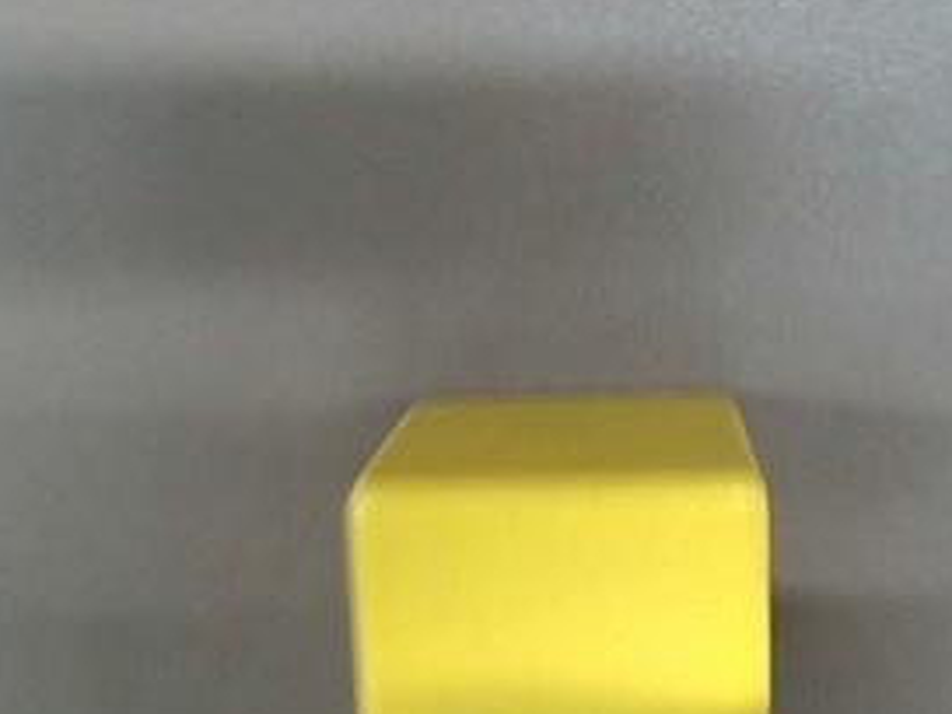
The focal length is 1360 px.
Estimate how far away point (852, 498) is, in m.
0.204
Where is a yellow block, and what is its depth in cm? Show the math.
Position in the image: (554, 631)
Edge pixels: (352, 645), (771, 629)
Apparent size = √((771 − 352)² + (645 − 629)²) = 419 px
True size ≈ 4.8 cm
Depth = focal length × true size / apparent size = 1360 × 4.8 / 419 = 15.6 cm
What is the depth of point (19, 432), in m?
0.203
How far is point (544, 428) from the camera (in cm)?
18.2
